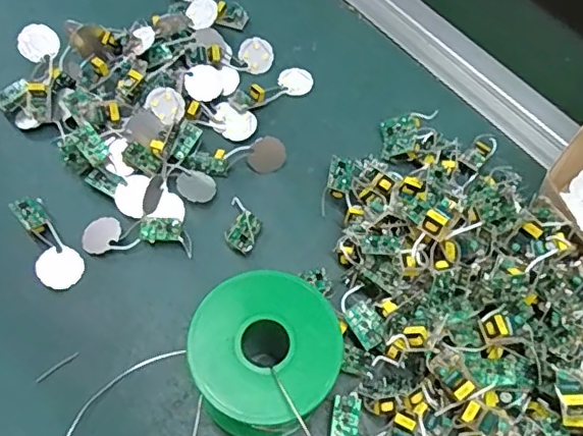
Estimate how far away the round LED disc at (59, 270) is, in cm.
34.0
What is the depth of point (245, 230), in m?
0.349
